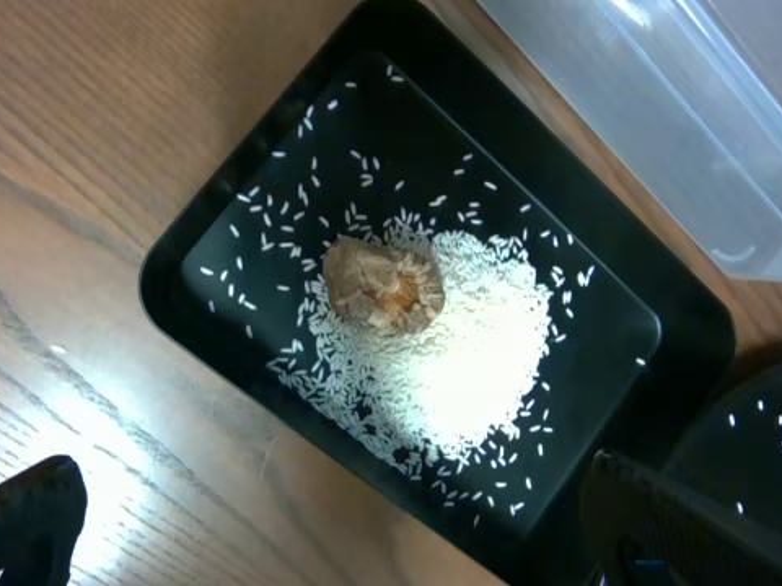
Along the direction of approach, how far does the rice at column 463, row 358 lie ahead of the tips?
approx. 176 mm
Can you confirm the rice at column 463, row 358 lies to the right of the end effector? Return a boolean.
true
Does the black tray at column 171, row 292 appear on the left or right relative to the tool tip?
left
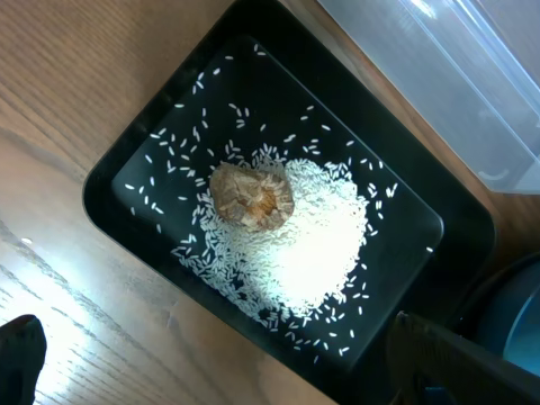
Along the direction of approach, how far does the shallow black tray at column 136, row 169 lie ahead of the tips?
approx. 172 mm
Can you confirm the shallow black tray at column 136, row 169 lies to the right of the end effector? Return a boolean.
false
